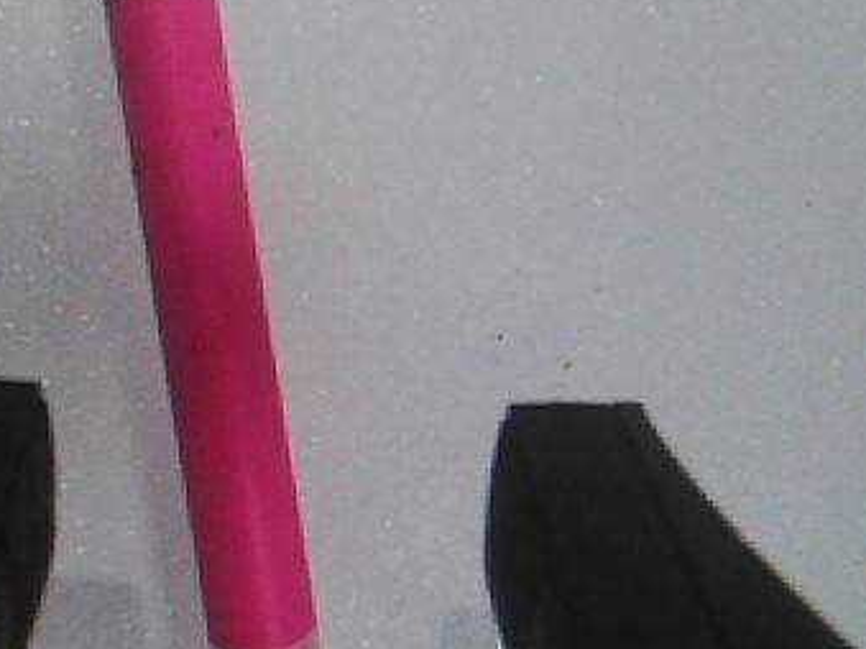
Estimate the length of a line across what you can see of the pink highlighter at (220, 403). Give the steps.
Physical size ≈ 1.5 cm
Edges: (173, 411), (279, 394)
Size in the image = sqrt((279 - 173)^2 + (411 - 394)^2) = 107 px
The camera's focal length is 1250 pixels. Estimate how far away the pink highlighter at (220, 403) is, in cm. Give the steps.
Distance = focal length * physical size / size in the image = 1250 * 1.5 / 107 = 17.5 cm
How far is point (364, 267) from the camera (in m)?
0.188
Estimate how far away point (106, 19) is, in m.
0.176
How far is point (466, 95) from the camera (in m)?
0.192
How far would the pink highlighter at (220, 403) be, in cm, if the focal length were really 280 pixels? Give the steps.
Distance = focal length * physical size / size in the image = 280 * 1.5 / 107 = 3.9 cm
